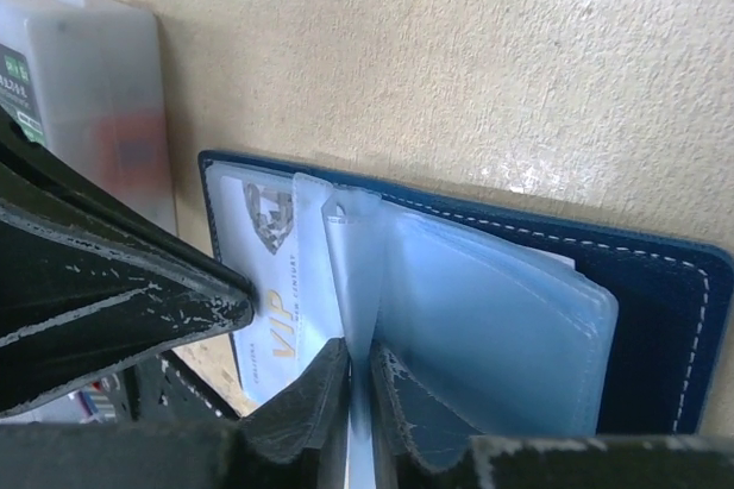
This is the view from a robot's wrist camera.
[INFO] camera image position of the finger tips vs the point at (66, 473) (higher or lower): higher
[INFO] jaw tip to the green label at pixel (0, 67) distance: 16.3 centimeters
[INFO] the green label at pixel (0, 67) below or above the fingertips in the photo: above
